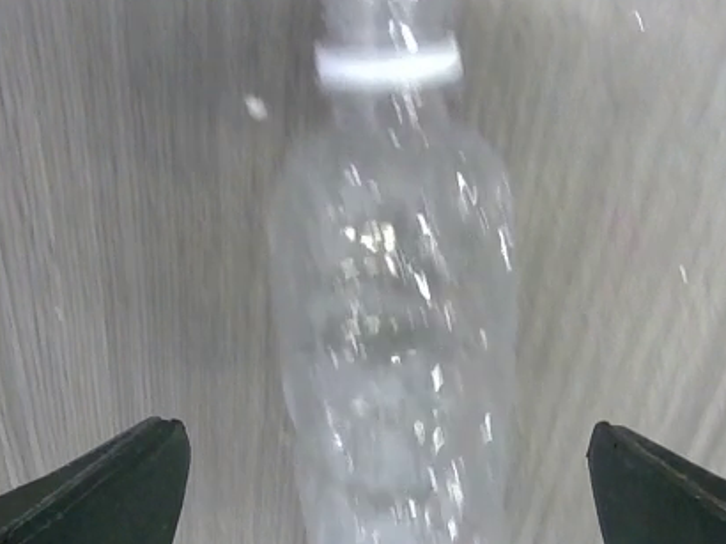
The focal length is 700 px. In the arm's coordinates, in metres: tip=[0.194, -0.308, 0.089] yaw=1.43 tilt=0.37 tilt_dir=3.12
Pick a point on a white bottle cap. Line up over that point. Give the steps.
White bottle cap: pixel (349, 68)
Spot straight below the gripper: (401, 287)
Offset right in the picture ≈ -0.013 m
Offset up in the picture ≈ 0.065 m
Picture right, in the arm's axes = (cos(yaw), sin(yaw)) = (cos(1.43), sin(1.43)) = (0.140, 0.990)
Picture up, in the arm's axes = (-sin(yaw), cos(yaw)) = (-0.990, 0.140)
Move = offset right · picture right + offset up · picture up = -0.013 · (0.140, 0.990) + 0.065 · (-0.990, 0.140) = (-0.066, -0.004) m
New position = tip + move = (0.194, -0.308) + (-0.066, -0.004) = (0.128, -0.312) m
Length of the move = √((-0.066)² + (-0.004)²) = 0.066 m
Lined up already (within 0.02 m)? 0.066 ≥ 0.02, so no
